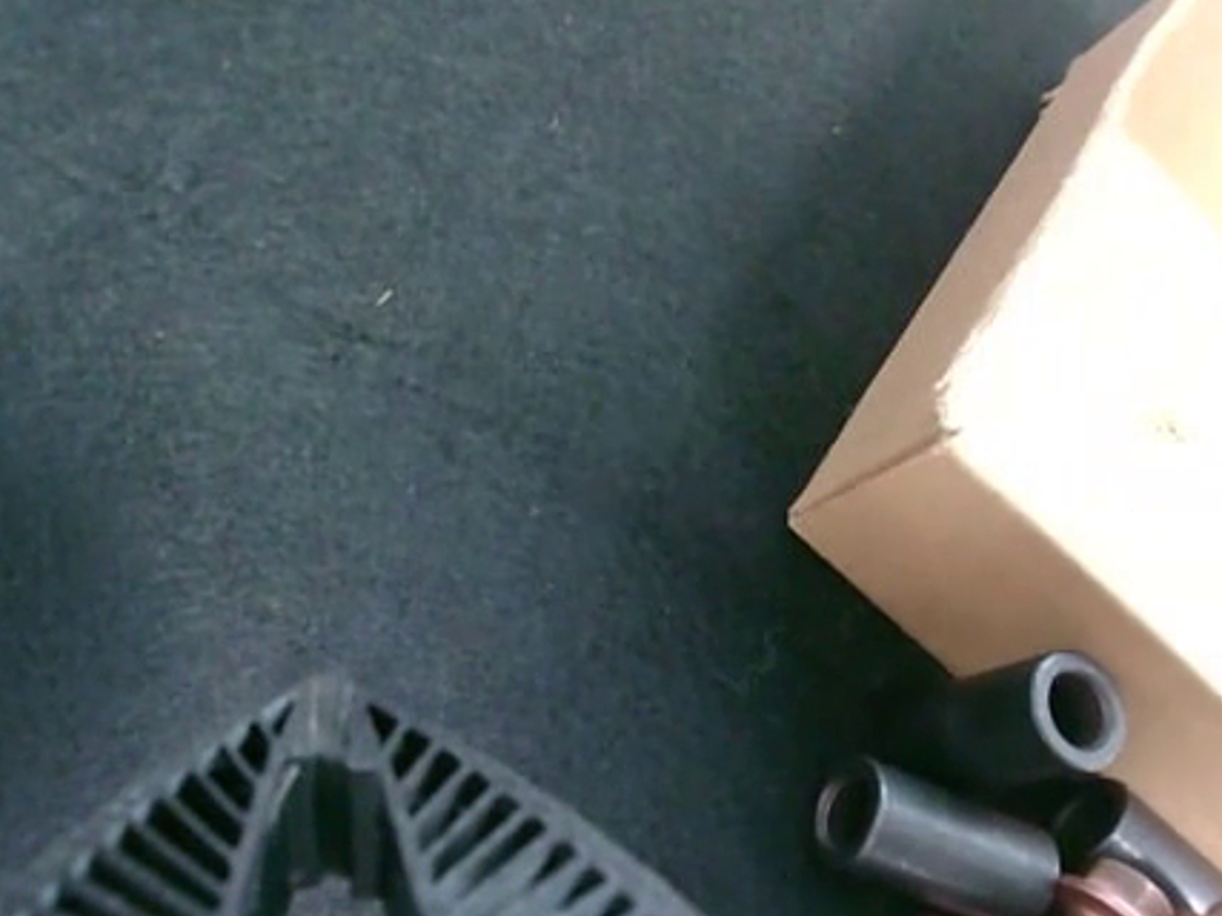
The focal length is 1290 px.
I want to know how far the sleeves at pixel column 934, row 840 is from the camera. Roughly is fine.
18 cm.
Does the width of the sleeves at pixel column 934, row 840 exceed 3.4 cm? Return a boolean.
False
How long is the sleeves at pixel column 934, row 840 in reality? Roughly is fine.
Somewhere around 4 cm.
